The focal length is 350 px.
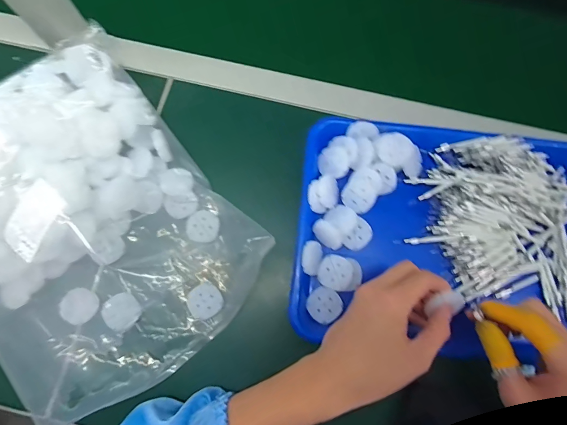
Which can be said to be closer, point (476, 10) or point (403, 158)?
point (403, 158)

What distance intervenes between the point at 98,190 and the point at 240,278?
18.1 cm

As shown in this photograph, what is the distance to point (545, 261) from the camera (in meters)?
0.371

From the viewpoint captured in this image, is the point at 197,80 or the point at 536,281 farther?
the point at 197,80

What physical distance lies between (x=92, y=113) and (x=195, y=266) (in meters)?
0.194

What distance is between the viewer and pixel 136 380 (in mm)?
352

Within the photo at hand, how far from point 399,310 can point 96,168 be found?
13.32 inches

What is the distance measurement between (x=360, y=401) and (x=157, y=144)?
0.324m

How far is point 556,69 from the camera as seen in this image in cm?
64.3

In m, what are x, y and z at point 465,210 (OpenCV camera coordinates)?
(0.197, -0.002, 0.365)

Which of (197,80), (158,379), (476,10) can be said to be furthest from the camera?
(476,10)

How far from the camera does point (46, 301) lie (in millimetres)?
393

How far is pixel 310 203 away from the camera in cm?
37.6

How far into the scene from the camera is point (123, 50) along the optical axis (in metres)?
0.445

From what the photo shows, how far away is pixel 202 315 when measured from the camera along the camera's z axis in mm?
372

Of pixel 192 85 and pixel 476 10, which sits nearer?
pixel 192 85

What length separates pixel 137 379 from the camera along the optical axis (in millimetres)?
353

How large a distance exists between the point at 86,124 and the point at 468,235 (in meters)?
0.422

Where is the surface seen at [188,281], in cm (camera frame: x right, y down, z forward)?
(-10.4, 7.7, 39.1)

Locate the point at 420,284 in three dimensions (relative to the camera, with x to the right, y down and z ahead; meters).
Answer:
(0.122, 0.064, 0.303)

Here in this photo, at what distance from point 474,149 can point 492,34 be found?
46.6 centimetres

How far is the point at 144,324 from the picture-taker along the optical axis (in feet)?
1.238

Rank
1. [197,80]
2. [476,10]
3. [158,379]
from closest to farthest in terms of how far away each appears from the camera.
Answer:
[158,379]
[197,80]
[476,10]
